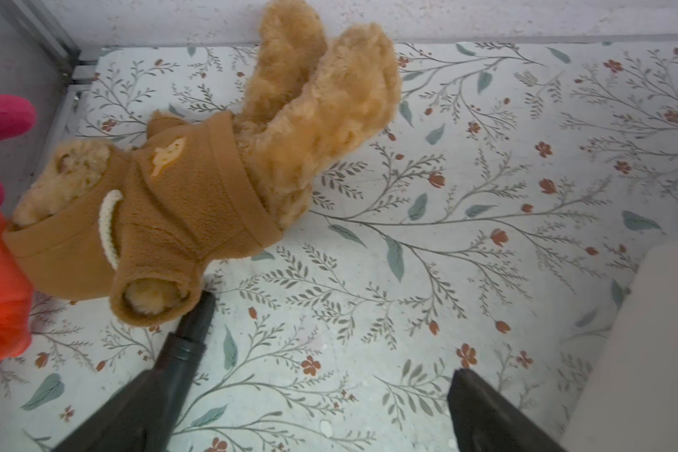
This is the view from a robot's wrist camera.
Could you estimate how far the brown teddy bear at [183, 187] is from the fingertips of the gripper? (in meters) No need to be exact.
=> 0.16 metres
